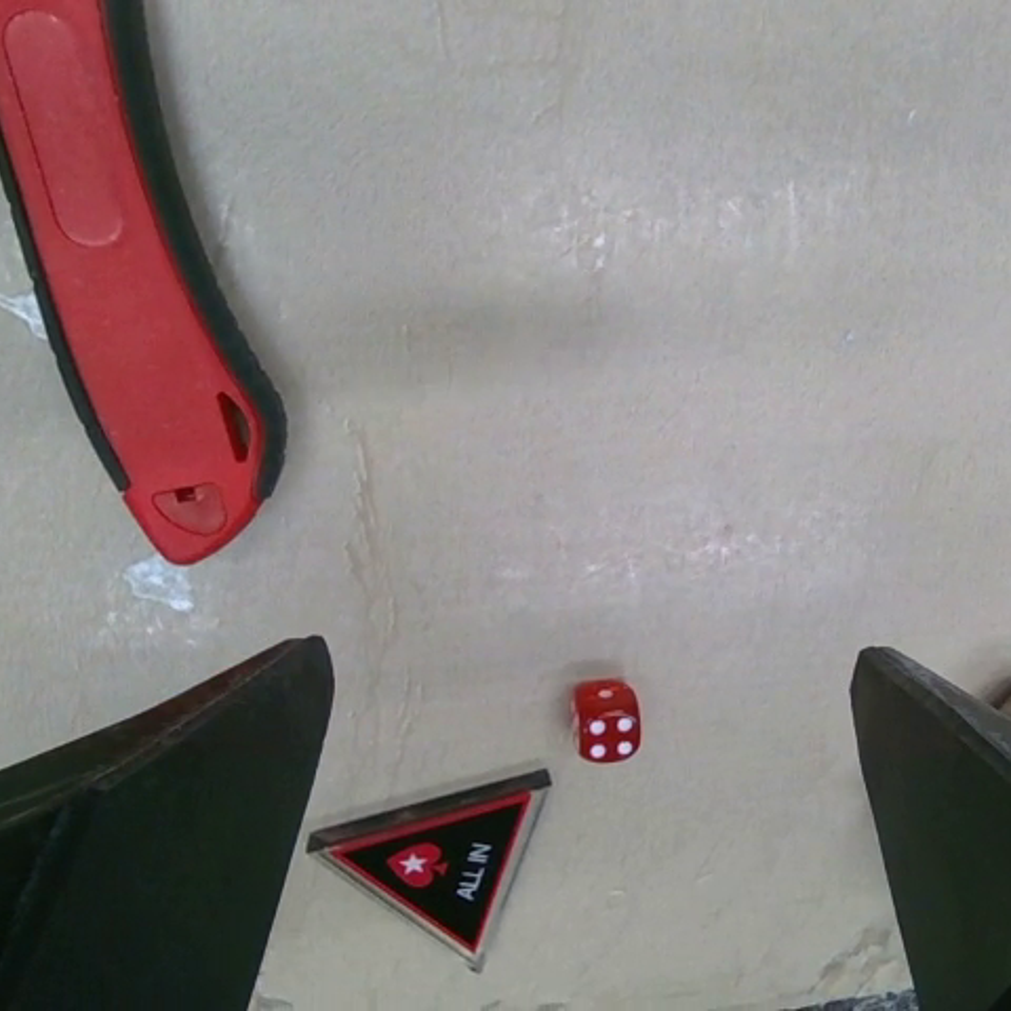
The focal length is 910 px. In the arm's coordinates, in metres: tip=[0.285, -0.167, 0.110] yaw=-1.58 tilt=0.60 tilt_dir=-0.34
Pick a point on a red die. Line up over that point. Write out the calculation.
Red die: pixel (607, 715)
Spot straight below the gripper: (523, 497)
Error right in the image ≈ 0.021 m
Error up in the image ≈ -0.060 m
Image right, in the arm's axes = (cos(yaw), sin(yaw)) = (cos(-1.58), sin(-1.58)) = (-0.009, -1.000)
Image up, in the arm's axes = (-sin(yaw), cos(yaw)) = (1.000, -0.009)
Move = error right × image right + error up × image up = 0.021 × (-0.009, -1.000) + (-0.060) × (1.000, -0.009) = (-0.060, -0.020) m
New position = tip + move = (0.285, -0.167) + (-0.060, -0.020) = (0.225, -0.187) m
Length of the move = √((-0.060)² + (-0.020)²) = 0.063 m
Already lined up (within 0.02 m)? 0.063 ≥ 0.02, so no
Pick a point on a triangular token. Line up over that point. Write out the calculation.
Triangular token: pixel (428, 854)
Spot straight below the gripper: (523, 497)
Error right in the image ≈ -0.030 m
Error up in the image ≈ -0.105 m
Image right, in the arm's axes = (cos(yaw), sin(yaw)) = (cos(-1.58), sin(-1.58)) = (-0.009, -1.000)
Image up, in the arm's axes = (-sin(yaw), cos(yaw)) = (1.000, -0.009)
Move = error right × image right + error up × image up = -0.030 × (-0.009, -1.000) + (-0.105) × (1.000, -0.009) = (-0.105, 0.031) m
New position = tip + move = (0.285, -0.167) + (-0.105, 0.031) = (0.180, -0.136) m
Length of the move = √((-0.105)² + 0.031²) = 0.109 m
Already lined up (within 0.02 m)? 0.109 ≥ 0.02, so no
